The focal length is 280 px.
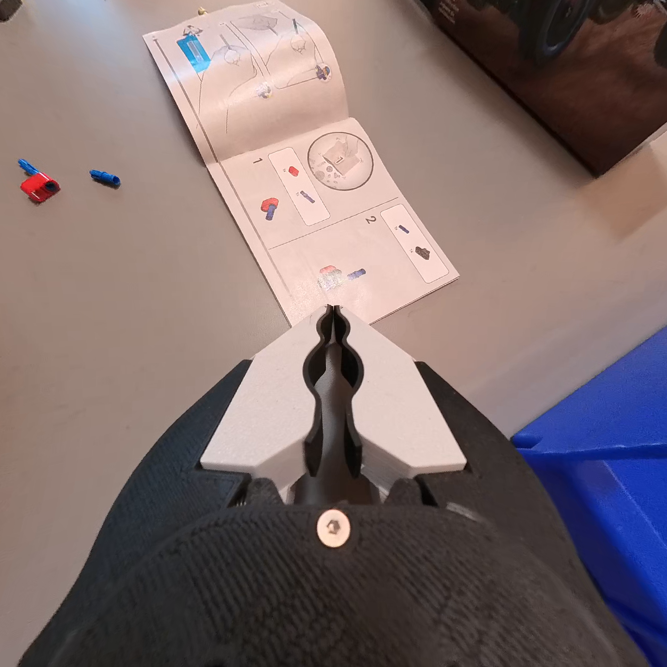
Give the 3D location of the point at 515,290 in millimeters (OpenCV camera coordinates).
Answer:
(111, -26, 171)

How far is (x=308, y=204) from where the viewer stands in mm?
173

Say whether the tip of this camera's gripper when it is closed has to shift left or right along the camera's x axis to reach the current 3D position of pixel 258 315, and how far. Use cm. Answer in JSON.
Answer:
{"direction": "left", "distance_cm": 4.1}

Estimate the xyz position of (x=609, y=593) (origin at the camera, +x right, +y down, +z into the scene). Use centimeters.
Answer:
(10.4, 9.8, 10.5)

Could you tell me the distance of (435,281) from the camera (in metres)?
0.167

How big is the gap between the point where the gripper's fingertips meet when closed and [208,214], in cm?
9.3

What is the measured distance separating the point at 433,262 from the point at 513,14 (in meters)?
0.184

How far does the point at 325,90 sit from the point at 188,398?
205 mm

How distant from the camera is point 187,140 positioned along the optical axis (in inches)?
7.04

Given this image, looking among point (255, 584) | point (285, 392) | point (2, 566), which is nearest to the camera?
point (255, 584)

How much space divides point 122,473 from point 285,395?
102 mm

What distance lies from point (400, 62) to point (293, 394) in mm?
273

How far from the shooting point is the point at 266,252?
6.37 inches

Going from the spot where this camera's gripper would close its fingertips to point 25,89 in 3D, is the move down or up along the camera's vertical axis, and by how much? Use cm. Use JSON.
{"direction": "up", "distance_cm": 14.0}

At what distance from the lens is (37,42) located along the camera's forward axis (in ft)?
0.619

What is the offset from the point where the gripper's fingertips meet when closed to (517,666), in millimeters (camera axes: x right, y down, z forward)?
(24, 58, -116)

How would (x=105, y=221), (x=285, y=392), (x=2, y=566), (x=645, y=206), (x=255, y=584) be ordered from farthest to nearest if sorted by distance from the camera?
(x=645, y=206)
(x=105, y=221)
(x=2, y=566)
(x=285, y=392)
(x=255, y=584)

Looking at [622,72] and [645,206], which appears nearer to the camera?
[622,72]

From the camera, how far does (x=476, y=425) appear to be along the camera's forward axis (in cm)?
7.3

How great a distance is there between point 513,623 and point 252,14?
324 millimetres

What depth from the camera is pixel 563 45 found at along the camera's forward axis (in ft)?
0.586

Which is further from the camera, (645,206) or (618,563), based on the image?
(645,206)

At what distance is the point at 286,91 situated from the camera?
6.86 inches

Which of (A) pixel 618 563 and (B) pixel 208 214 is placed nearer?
(A) pixel 618 563

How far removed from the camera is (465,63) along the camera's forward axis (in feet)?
0.735

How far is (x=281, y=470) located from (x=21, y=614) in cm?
13.8

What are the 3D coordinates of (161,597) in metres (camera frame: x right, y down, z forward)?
(-0.026, 0.040, 0.042)
